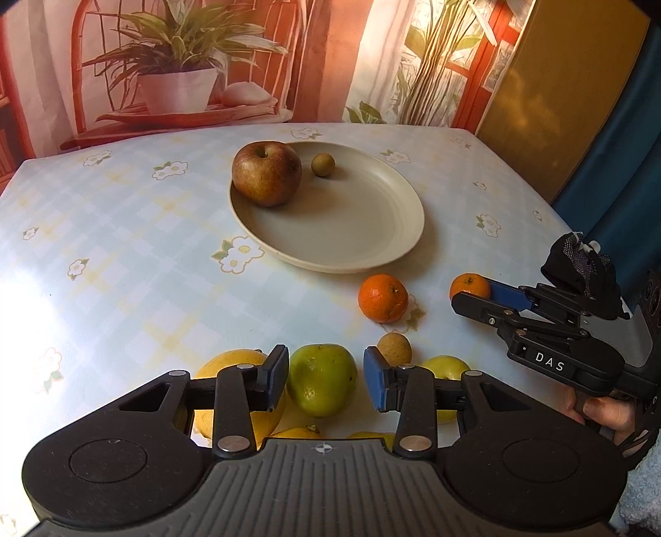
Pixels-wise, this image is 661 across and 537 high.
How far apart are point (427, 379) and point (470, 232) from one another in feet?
0.986

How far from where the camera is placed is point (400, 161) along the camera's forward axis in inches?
16.20

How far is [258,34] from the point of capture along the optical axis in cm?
38.0

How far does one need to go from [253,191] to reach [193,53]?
0.337 meters

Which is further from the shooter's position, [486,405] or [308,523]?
[486,405]

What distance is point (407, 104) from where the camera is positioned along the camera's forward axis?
58.9 cm

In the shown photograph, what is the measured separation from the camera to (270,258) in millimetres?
268

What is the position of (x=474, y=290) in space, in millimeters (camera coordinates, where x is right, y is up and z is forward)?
(121, -9, 229)

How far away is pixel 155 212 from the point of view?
0.278 metres

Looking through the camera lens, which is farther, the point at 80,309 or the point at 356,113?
the point at 356,113

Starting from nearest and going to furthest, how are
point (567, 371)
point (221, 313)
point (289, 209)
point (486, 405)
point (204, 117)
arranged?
point (486, 405) → point (567, 371) → point (221, 313) → point (289, 209) → point (204, 117)

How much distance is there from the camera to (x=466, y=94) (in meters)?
0.584

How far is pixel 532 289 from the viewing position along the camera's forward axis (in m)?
0.226

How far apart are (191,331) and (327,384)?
0.113m

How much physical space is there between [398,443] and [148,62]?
0.573m

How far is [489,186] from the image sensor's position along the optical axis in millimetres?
425

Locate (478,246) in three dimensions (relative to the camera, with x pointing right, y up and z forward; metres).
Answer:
(0.180, 0.038, 0.329)

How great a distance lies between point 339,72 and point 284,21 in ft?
0.513

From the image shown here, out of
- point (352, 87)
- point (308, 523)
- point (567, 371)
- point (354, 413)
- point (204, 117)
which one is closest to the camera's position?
point (308, 523)

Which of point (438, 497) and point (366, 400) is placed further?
point (366, 400)

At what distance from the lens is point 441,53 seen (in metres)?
0.485

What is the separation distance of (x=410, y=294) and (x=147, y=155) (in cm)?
36.1

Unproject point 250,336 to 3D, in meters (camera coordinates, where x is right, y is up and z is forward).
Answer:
(-0.054, -0.042, 0.222)
